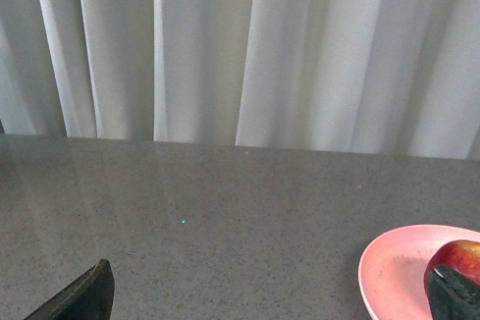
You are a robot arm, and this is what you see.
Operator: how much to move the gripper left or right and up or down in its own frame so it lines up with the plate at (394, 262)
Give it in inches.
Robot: right 7.1 in / down 8.9 in
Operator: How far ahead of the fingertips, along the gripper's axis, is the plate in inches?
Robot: about 10.8 in
